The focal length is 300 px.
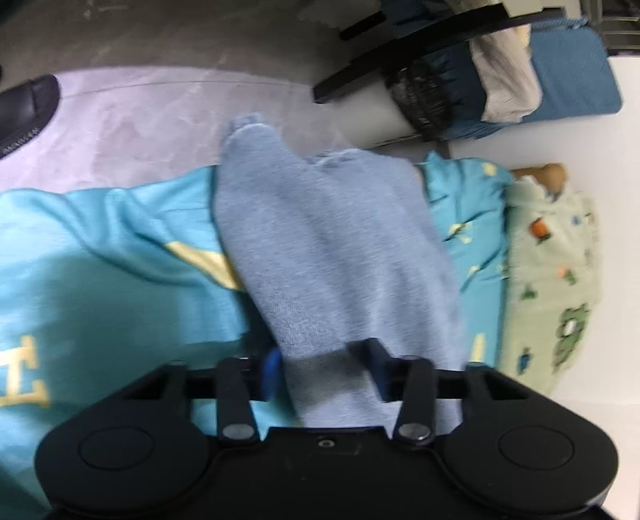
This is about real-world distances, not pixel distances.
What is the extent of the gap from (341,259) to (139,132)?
0.523m

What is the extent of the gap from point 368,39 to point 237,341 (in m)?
1.127

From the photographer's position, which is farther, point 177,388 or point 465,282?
point 465,282

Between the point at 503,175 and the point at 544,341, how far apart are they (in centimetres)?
42.3

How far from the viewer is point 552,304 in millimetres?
537

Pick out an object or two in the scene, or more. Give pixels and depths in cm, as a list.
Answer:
- jeans (332, 248): 14.7 cm
- sheet (100, 256): 12.1 cm
- grey floor (159, 115): 45.3 cm

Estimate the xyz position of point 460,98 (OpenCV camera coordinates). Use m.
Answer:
(0.371, -0.491, 0.667)

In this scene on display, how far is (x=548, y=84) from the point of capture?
2.151 ft

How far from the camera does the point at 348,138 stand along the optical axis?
0.794 m

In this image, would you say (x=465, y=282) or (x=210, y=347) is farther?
(x=465, y=282)

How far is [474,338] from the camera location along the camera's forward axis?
456 mm

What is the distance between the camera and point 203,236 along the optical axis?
0.518ft

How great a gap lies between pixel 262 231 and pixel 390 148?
2.983ft

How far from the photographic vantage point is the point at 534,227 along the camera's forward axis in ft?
1.676

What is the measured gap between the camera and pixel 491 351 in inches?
20.98

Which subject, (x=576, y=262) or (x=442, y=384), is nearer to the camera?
(x=442, y=384)

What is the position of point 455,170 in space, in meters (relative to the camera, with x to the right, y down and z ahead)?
(0.224, -0.182, 0.468)

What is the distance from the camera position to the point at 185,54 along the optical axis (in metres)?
0.465
